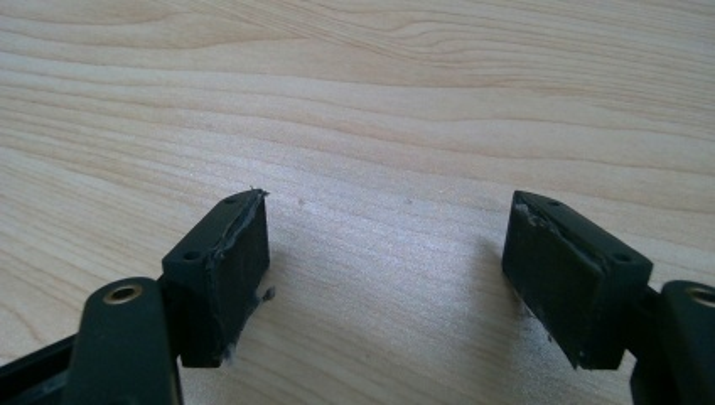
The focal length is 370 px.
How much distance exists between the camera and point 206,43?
0.146 m

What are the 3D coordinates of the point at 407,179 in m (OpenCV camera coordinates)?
(0.016, -0.008, 0.117)

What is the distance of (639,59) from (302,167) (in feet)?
0.452

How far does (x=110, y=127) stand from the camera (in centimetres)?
12.6

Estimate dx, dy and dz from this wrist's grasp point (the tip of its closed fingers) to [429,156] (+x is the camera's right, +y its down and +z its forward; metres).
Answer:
(0.015, -0.024, 0.008)

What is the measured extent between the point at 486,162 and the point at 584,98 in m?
0.050

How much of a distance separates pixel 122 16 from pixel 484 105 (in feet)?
0.501

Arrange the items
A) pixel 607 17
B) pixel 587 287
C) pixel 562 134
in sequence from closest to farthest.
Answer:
pixel 587 287 → pixel 562 134 → pixel 607 17

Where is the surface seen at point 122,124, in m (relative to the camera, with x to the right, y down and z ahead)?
(-0.081, -0.028, 0.127)

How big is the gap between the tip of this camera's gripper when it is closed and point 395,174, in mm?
19

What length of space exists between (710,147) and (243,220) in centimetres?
15.1

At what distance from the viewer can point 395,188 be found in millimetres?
115

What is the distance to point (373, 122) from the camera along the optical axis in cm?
12.7

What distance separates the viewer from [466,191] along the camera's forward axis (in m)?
0.115

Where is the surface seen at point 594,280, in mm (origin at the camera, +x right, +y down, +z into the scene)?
(42, 14, 63)

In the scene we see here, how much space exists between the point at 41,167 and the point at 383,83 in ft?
0.389

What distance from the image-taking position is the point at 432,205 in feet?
0.369

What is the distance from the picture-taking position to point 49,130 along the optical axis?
0.125 m

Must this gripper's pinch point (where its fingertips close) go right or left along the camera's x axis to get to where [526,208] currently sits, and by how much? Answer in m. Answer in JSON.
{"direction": "right", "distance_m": 0.030}

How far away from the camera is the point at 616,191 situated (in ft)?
0.376

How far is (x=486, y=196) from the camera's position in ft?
0.373

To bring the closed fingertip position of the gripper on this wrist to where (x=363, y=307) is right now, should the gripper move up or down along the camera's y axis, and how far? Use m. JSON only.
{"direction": "down", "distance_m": 0.020}

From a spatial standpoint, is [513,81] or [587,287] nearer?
[587,287]

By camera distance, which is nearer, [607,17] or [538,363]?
[538,363]

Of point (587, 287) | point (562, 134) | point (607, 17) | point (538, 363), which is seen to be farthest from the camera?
point (607, 17)

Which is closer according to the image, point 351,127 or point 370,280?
point 370,280
